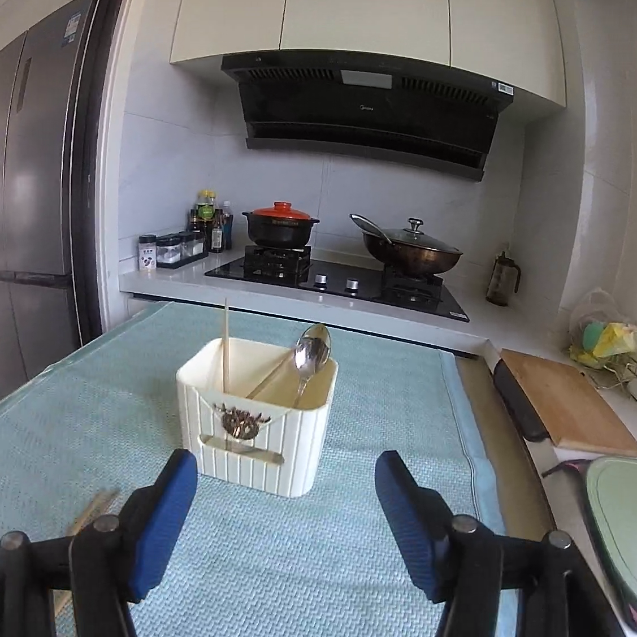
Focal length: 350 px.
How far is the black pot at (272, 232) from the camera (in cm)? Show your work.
True span ≈ 19.7 cm
Edges: (248, 228), (310, 234)
Span in pixels = √((310 - 248)² + (234 - 228)²) = 62 px
Depth = focal length × true span / span in pixels = 350 × 19.7 / 62 = 111.2 cm
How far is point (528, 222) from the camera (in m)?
0.918
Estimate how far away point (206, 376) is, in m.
0.413
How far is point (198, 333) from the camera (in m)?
0.746
